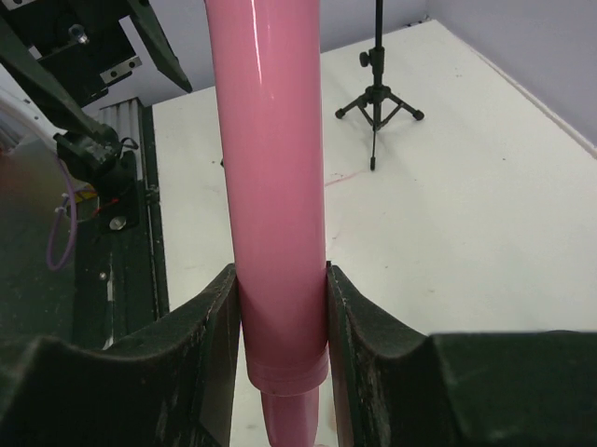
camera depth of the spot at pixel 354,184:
24.4 inches
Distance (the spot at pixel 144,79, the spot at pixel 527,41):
31.3 inches
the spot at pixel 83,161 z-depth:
22.4 inches
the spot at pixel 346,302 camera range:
4.0 inches
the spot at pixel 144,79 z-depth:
32.8 inches
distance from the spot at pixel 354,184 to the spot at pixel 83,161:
17.1 inches
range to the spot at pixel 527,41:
26.1 inches
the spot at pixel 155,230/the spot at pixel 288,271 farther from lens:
the spot at pixel 155,230
